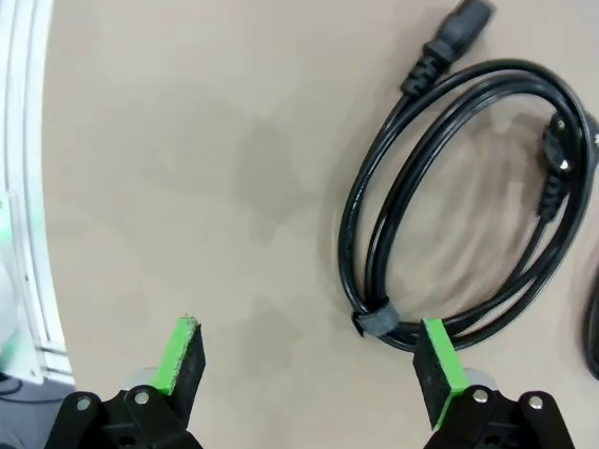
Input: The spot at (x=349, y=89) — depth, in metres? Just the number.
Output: 0.171
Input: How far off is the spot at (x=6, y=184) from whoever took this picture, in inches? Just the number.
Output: 12.8
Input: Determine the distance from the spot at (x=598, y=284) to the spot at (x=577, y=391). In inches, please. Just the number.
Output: 3.6
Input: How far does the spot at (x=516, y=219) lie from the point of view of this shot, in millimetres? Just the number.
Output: 184
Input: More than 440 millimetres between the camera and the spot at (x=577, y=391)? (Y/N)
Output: N
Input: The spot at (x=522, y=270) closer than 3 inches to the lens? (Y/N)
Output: N
